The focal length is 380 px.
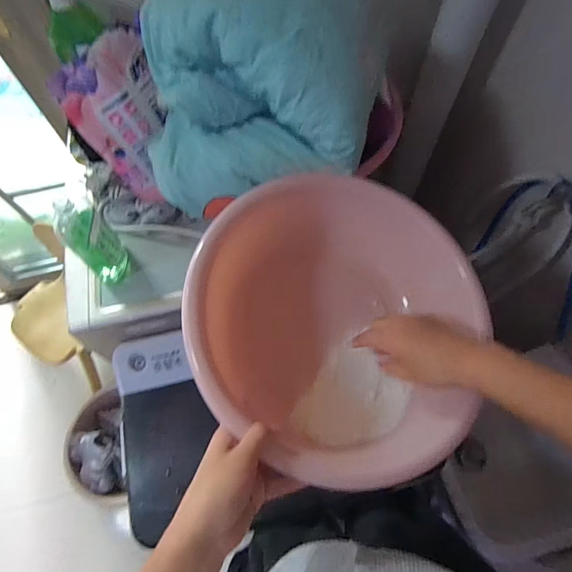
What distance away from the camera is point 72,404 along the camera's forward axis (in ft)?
4.851

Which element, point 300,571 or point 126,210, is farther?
point 126,210

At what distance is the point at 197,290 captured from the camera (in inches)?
15.09

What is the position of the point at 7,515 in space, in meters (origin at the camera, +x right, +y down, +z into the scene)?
(-0.963, 0.794, 1.302)

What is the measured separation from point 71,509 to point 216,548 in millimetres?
1407

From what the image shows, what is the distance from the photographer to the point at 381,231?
49.5 cm

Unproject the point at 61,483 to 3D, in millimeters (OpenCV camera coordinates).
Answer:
(-825, 727, 1383)

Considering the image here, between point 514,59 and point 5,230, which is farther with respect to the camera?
point 5,230

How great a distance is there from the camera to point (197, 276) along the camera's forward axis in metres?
0.386

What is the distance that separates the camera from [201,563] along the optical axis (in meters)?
0.285

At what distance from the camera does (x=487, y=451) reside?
43.38 inches

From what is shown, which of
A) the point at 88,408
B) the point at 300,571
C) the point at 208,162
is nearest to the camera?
the point at 300,571

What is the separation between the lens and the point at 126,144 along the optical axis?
2.037 ft

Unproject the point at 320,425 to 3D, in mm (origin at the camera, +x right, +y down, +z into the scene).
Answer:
(40, 164, 441)

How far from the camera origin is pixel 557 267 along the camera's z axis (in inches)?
34.11

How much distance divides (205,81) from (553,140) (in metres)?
0.878

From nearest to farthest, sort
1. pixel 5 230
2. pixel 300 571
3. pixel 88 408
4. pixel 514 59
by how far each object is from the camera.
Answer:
pixel 300 571, pixel 514 59, pixel 88 408, pixel 5 230

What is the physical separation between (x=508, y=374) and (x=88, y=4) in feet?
2.943

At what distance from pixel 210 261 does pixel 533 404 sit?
1.079ft

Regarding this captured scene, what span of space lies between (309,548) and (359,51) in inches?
23.54

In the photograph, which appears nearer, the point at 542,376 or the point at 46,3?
the point at 542,376

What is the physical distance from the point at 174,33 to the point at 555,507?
1123 millimetres

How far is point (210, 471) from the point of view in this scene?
1.025 ft
